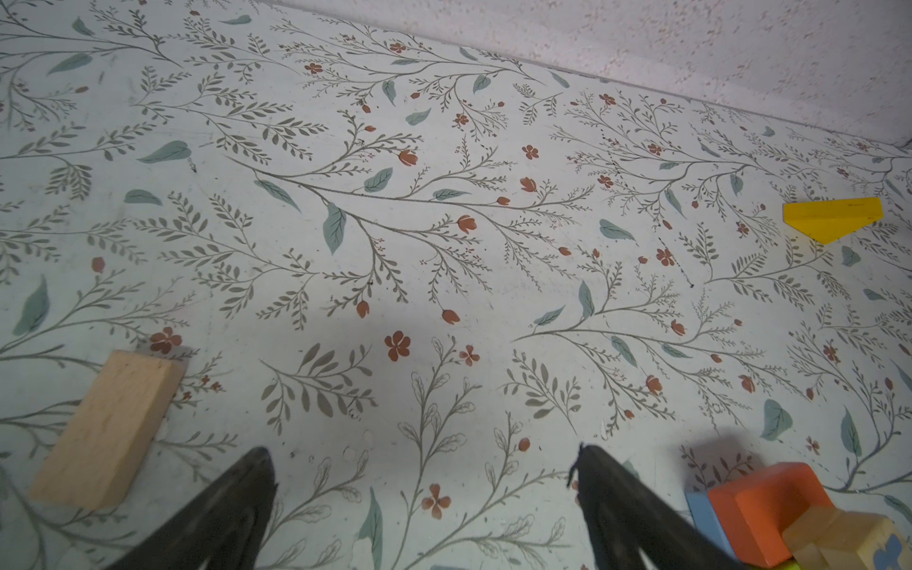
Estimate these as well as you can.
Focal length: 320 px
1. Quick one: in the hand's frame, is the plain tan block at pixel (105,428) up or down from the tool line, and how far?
down 3.2 centimeters
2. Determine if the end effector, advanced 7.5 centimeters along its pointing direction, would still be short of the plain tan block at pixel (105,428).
no
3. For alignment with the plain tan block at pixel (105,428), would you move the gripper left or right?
left
